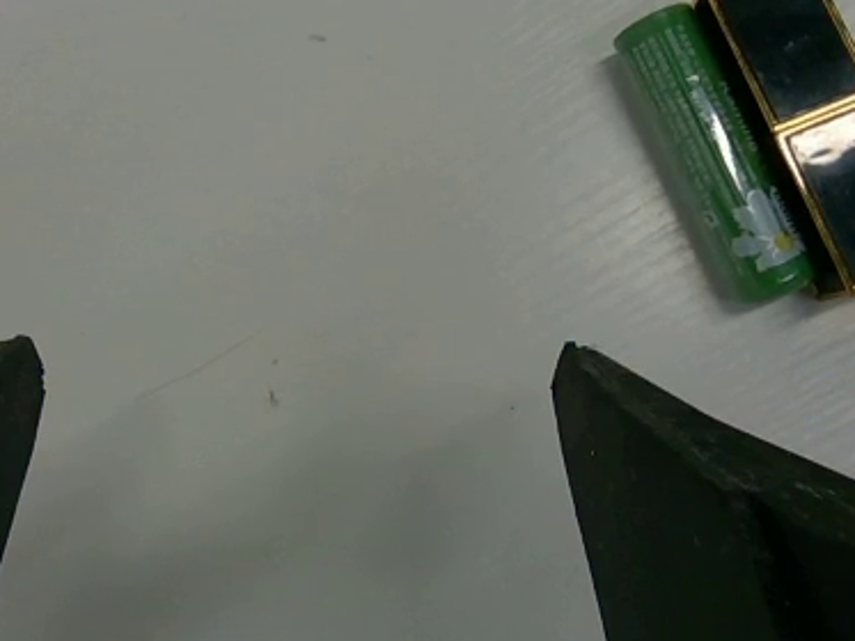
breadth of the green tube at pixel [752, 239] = 0.6 inches.
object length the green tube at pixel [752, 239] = 2.6 inches.
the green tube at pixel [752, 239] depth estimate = 7.5 inches.
